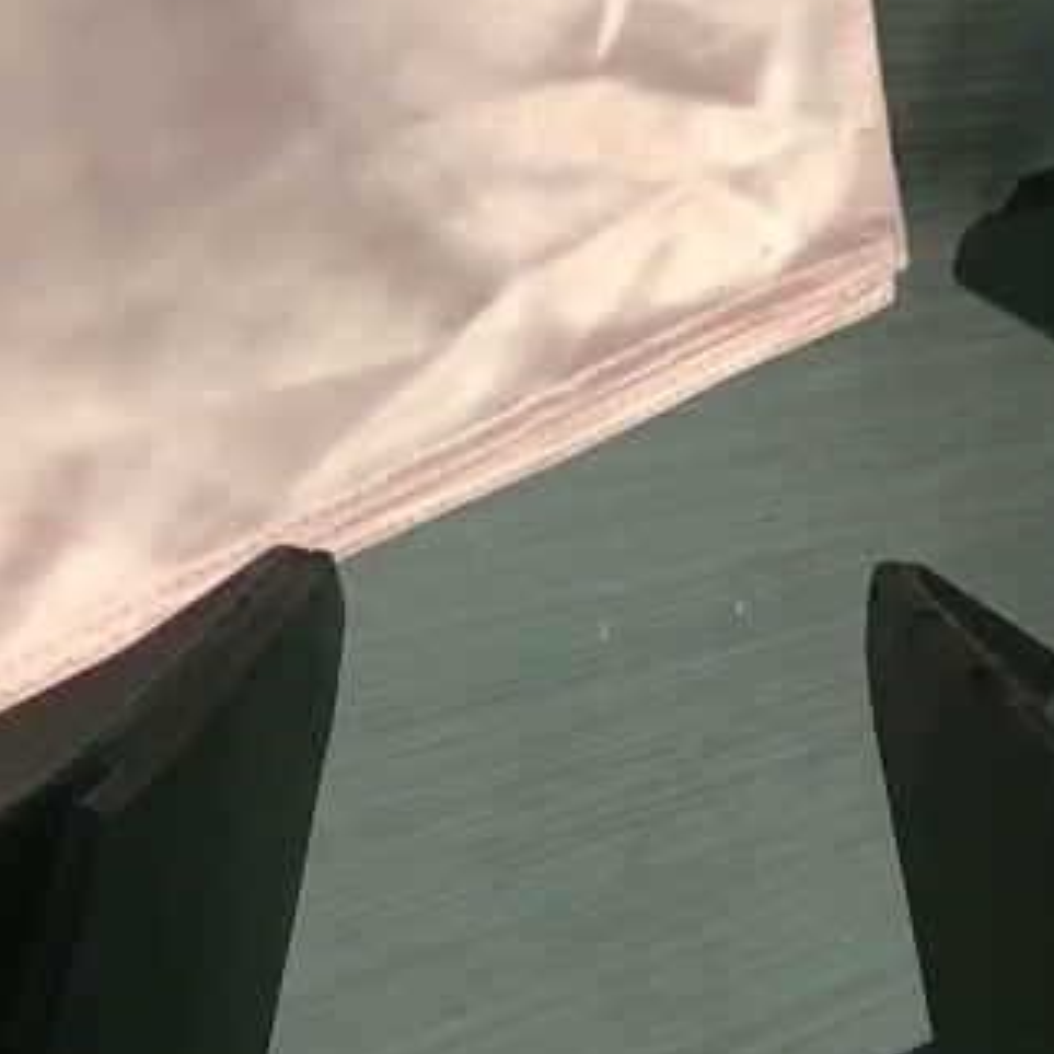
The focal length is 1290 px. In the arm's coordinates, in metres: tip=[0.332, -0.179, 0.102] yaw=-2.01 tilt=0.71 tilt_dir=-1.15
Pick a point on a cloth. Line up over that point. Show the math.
Cloth: pixel (198, 96)
Going straight down, the gripper lands at: (357, 377)
Error right in the image ≈ -0.021 m
Error up in the image ≈ 0.047 m
Image right, in the arm's axes = (cos(yaw), sin(yaw)) = (cos(-2.01), sin(-2.01)) = (-0.425, -0.905)
Image up, in the arm's axes = (-sin(yaw), cos(yaw)) = (0.905, -0.425)
Move = error right × image right + error up × image up = -0.021 × (-0.425, -0.905) + 0.047 × (0.905, -0.425) = (0.051, -0.001) m
New position = tip + move = (0.332, -0.179) + (0.051, -0.001) = (0.383, -0.180) m
Distance to move = √(0.051² + (-0.001)²) = 0.051 m
Lined up already (within 0.02 m)? 0.051 ≥ 0.02, so no
